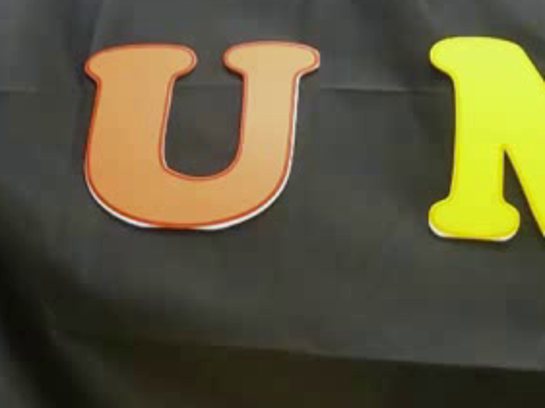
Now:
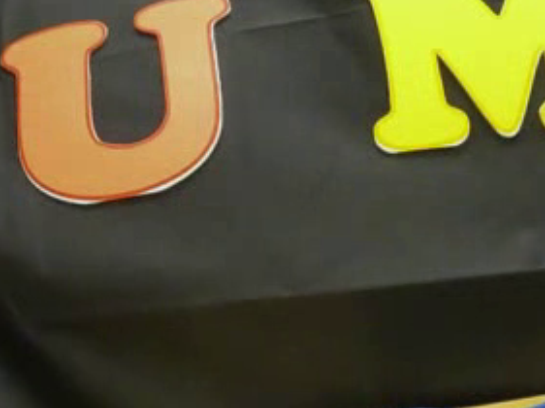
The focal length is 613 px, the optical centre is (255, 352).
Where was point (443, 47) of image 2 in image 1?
[511, 142]
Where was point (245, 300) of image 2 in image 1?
[274, 347]
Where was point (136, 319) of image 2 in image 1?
[165, 346]
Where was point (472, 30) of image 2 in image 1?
[542, 130]
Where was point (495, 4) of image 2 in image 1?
out of view
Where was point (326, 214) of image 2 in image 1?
[369, 280]
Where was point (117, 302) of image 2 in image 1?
[150, 326]
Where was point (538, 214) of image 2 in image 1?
out of view
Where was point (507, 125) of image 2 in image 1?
out of view
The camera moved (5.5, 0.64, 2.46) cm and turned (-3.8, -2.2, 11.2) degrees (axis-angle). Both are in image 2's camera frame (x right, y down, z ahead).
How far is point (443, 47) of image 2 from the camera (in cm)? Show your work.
Match in image 1: (511, 142)
Lens distortion: too large to triangulate
Depth ≈ 59.4 cm
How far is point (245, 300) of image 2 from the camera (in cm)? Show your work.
Match in image 1: (274, 347)
Lens distortion: too large to triangulate
Depth ≈ 68.4 cm
